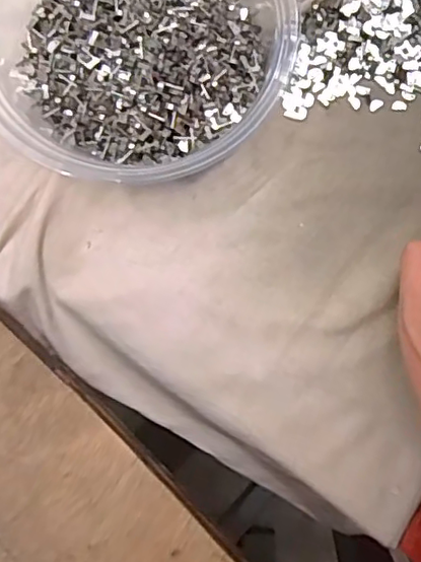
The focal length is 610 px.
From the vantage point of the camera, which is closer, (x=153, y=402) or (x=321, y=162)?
(x=321, y=162)

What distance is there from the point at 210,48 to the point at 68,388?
149 mm

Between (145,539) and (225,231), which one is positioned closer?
(145,539)

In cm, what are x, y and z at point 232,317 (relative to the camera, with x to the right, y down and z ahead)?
(1.0, 1.5, 26.9)

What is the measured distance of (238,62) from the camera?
0.256m

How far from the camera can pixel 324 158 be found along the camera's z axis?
0.269 metres

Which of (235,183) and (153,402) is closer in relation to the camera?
(235,183)

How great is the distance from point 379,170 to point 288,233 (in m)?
0.050

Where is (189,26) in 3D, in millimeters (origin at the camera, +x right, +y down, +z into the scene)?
(-10, -109, 252)

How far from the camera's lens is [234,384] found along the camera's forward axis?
27.4 cm

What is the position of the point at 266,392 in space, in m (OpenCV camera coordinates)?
(0.024, 0.046, 0.269)

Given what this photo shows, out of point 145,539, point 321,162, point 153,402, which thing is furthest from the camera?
point 153,402

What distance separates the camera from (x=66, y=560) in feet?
0.810

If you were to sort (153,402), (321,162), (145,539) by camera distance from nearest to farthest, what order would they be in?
1. (145,539)
2. (321,162)
3. (153,402)

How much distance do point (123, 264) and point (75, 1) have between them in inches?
4.61

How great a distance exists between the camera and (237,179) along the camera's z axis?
275 millimetres

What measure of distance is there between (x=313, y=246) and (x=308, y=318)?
3.1 centimetres

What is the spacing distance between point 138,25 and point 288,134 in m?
0.080

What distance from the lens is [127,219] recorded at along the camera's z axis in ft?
0.932

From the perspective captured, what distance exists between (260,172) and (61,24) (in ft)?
0.355

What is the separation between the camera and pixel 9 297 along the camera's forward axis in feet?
0.920

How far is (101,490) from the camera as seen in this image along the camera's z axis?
0.248 metres

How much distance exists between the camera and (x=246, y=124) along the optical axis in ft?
0.850
